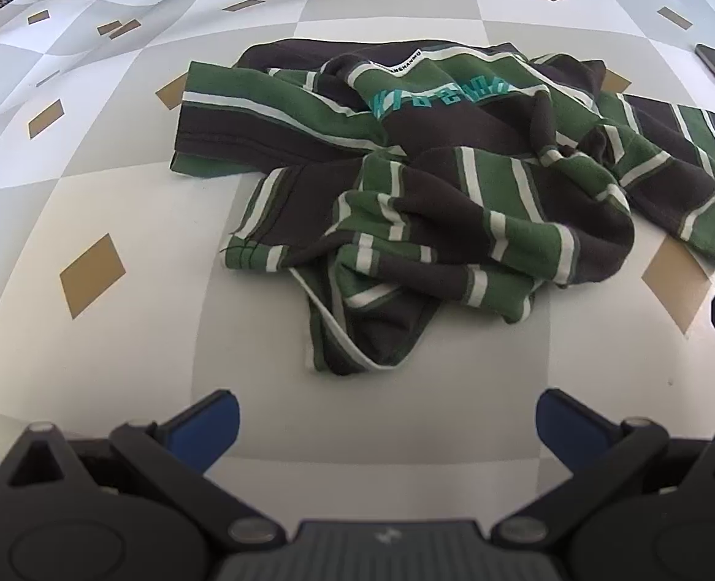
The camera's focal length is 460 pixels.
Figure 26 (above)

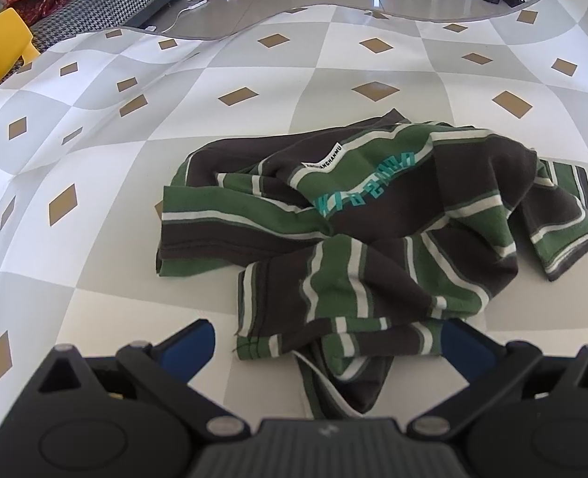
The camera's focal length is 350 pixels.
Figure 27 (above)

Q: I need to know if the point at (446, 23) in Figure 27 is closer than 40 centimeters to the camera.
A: no
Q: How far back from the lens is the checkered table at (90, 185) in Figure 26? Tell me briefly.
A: Approximately 29.3 centimeters.
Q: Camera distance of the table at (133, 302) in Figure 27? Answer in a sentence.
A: That's 26.2 centimeters.
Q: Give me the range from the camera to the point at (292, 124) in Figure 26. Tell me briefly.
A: 24.5 centimeters from the camera.
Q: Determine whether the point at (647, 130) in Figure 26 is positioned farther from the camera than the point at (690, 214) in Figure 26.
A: yes
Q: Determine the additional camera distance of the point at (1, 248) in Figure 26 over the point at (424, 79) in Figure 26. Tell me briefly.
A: Something like 3.8 centimeters.
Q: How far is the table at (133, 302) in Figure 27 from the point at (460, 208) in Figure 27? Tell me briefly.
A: Roughly 25.5 centimeters.
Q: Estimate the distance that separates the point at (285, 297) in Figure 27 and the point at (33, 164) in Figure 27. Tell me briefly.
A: Around 55.0 centimeters.
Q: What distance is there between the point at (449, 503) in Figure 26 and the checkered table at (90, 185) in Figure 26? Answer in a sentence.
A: They're about 31.5 centimeters apart.
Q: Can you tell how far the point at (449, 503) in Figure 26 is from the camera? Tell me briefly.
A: About 18.4 centimeters.
